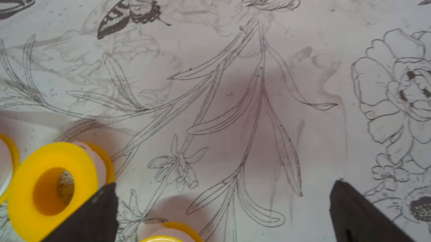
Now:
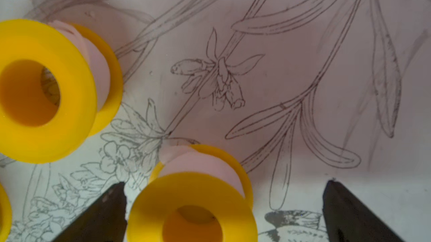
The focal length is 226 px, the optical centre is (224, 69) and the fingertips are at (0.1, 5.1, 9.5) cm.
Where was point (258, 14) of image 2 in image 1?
[201, 122]
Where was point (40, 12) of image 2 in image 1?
[64, 137]
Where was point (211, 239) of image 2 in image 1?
out of view
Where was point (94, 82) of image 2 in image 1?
[97, 177]
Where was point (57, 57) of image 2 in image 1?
[76, 163]
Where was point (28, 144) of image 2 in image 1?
[45, 229]
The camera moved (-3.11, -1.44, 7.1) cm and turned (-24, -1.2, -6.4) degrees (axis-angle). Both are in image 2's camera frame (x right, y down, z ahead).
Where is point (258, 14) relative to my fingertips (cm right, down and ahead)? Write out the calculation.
In image 1: (201, 122)
Lens distortion: small
Without the rotation = (201, 122) rotated by (24, 1.2, 6.4) degrees = (206, 23)
Disparity in x = 206 - 258 = -52 px
Pixels from centre = 206 - 224 = -18 px
Depth = (focal length * move right - pixels from centre * move ahead) / disparity = (226 * (-3.11) - (-18) * 7.1) / (-52) = (-702.86 - (-127.8)) / (-52) = -575.06 / (-52) = 11.1 cm
Right of the camera ≈ 1.6 cm
Down from the camera ≈ -2.5 cm
From the fingertips = (right, down, depth) - fingertips = (1.6, -2.5, 11.1) - (0.1, 5.1, 9.5) = (1.5, -7.6, 1.6) cm
Between the fingers? no
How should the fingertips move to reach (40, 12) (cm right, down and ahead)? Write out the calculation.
In image 1: (64, 137)
Lens distortion: small
Without the rotation = (64, 137) rotated by (24, 1.2, 6.4) degrees = (73, 23)
Disparity in x = 73 - 40 = 33 px
Pixels from centre = 73 - 224 = -151 px
Depth = (focal length * move right - pixels from centre * move ahead) / disparity = (226 * (-3.11) - (-151) * 7.1) / 33 = (-702.86 - (-1072.1)) / 33 = 369.24 / 33 = 11.2 cm
Right of the camera ≈ -9.2 cm
Down from the camera ≈ -2.6 cm
From the fingertips = (right, down, depth) - fingertips = (-9.2, -2.6, 11.2) - (0.1, 5.1, 9.5) = (-9.3, -7.7, 1.7) cm
Between the fingers? no
